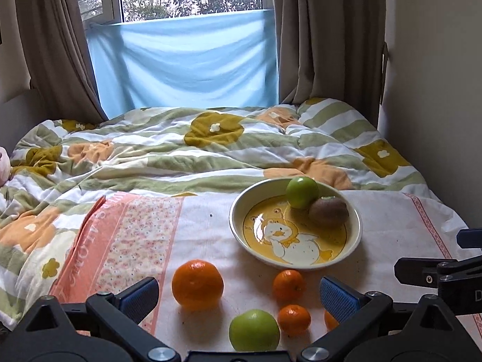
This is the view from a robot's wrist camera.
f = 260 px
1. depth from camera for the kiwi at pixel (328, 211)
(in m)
0.373 m
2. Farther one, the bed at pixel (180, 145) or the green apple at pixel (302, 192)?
The bed
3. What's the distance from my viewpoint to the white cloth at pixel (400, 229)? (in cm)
39.1 cm
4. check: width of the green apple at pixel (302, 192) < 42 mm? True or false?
False
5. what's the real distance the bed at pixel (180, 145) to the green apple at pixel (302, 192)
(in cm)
75.2 cm
